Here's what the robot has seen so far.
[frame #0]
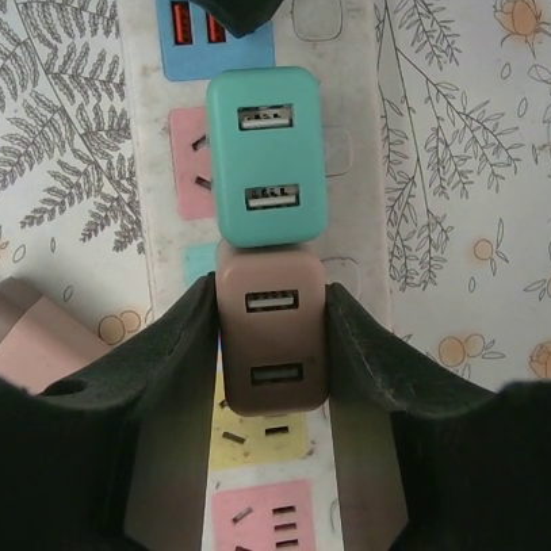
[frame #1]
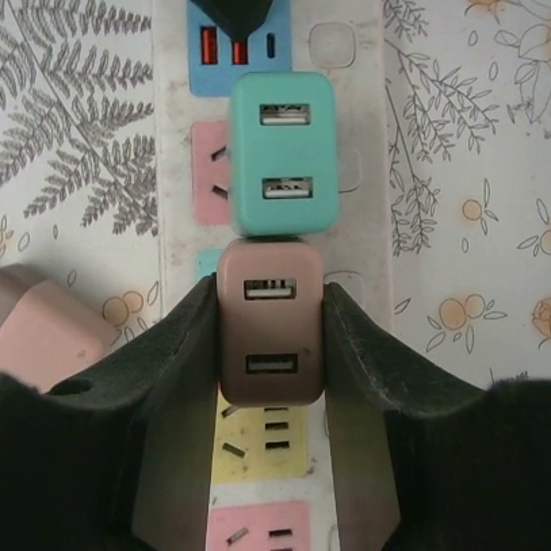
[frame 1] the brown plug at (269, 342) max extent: 3.9 centimeters.
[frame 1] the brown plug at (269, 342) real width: 2.1 centimeters.
